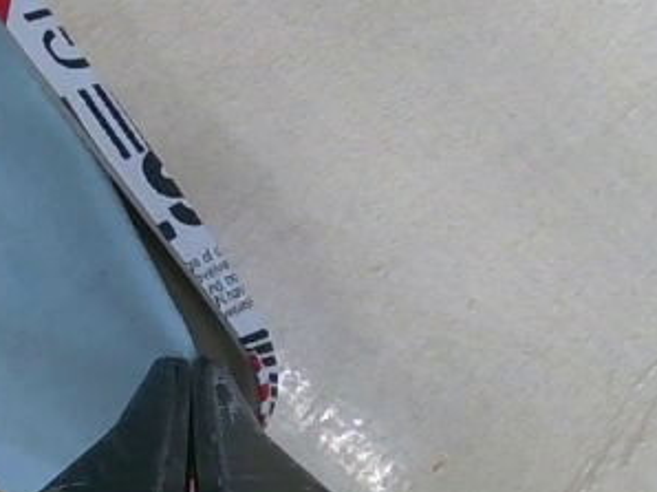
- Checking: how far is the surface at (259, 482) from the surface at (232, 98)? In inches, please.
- Approx. 4.8 in.
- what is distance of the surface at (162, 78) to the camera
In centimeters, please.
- Approx. 19.2 cm.
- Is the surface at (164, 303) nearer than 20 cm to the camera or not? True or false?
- True.
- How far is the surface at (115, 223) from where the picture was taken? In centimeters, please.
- Approx. 14.3 cm.
